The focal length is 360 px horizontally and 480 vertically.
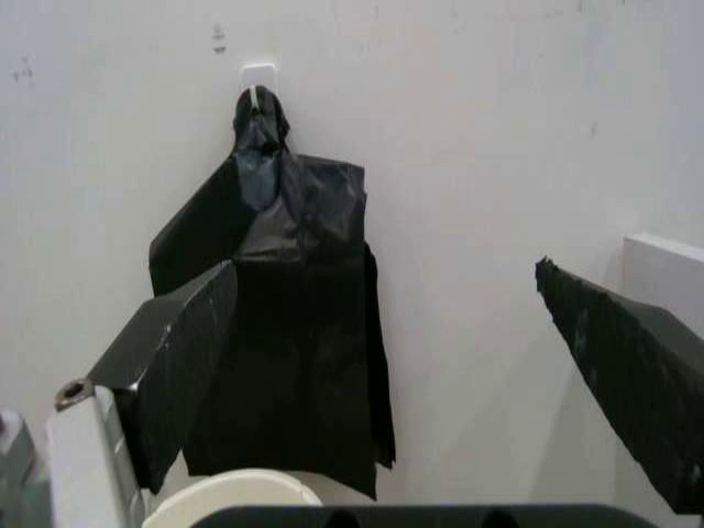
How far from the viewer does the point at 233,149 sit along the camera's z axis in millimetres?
470

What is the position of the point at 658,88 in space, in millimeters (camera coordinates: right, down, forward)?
(412, -180, 470)

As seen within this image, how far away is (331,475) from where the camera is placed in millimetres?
506

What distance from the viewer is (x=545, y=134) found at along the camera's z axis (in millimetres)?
486

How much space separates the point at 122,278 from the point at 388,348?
1.355 feet

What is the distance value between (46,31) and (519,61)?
2.120 feet

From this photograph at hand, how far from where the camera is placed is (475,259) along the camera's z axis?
51.6 cm

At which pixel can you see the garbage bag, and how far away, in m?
(298, 330), 0.464 m

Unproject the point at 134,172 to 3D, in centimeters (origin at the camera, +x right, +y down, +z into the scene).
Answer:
(-31.1, -10.5, 51.4)

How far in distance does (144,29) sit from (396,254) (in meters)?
0.42

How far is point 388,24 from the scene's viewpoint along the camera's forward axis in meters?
0.47

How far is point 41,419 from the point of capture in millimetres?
583

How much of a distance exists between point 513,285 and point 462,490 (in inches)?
10.43

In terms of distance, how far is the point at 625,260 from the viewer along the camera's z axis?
0.50 meters

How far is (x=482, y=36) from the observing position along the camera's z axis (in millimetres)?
470
